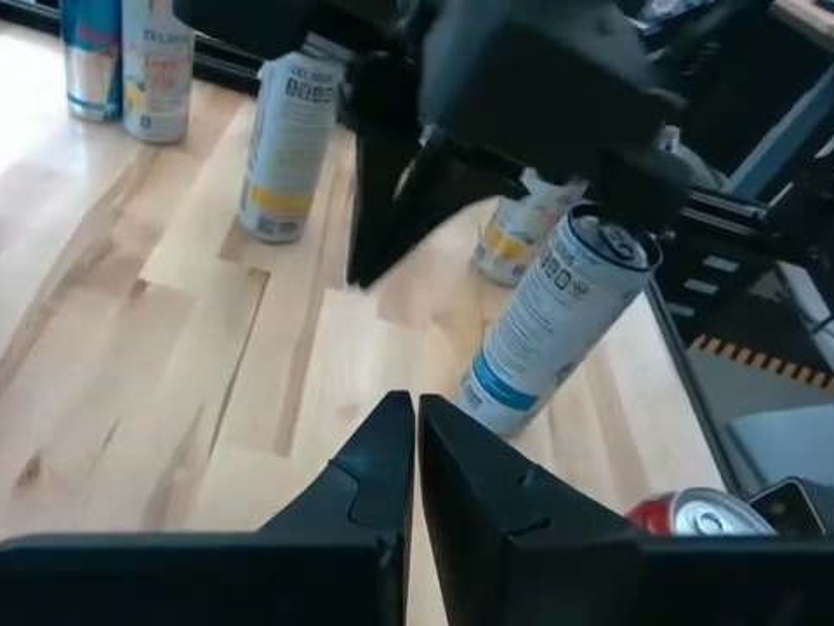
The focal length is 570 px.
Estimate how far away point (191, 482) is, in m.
0.305
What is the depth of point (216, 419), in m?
0.335
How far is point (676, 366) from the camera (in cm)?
50.1
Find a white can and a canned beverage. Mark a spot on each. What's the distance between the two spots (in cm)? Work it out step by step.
White can: pixel (157, 35), depth ≈ 44.6 cm
Canned beverage: pixel (589, 275), depth ≈ 28.7 cm
Difference in the image plane ≈ 34.7 cm
Depth difference = 44.6 - 28.7 = 15.9 cm
Total distance = sqrt(difference in the image plane^2 + depth difference^2) = sqrt(34.7^2 + 15.9^2) = 38.2 cm
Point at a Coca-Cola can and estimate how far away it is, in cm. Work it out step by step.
Position in the image: (701, 512)
Opposite edges: (629, 511), (754, 511)
Span in the image = 754 - 629 = 125 px
Physical span ≈ 5.4 cm
Depth = focal length * physical span / span in the image = 570 * 5.4 / 125 = 24.6 cm
